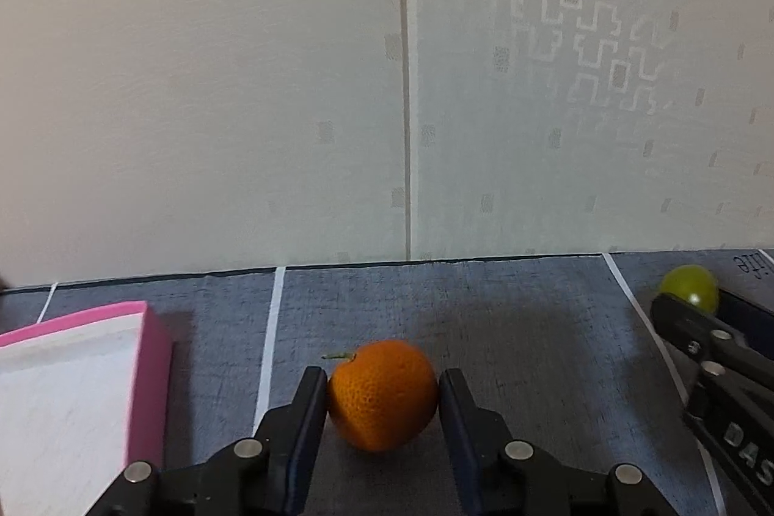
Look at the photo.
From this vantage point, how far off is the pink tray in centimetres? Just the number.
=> 12.7
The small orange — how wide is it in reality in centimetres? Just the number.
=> 3.3
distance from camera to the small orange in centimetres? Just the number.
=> 10.0
